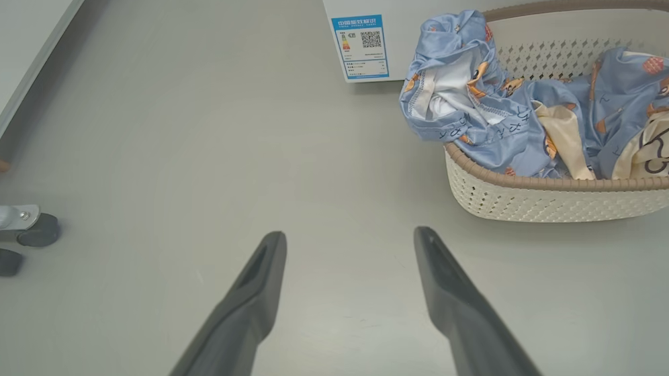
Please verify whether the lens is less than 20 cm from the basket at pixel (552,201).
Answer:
Nope.
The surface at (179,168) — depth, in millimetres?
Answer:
Approximately 576 mm.
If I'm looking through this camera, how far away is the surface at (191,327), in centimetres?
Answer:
About 44 cm.
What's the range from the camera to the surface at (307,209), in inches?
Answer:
Roughly 19 in from the viewpoint.
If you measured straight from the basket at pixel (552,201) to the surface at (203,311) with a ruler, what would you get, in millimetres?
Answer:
It comes to 444 mm.
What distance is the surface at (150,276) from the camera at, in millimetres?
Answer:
About 492 mm.
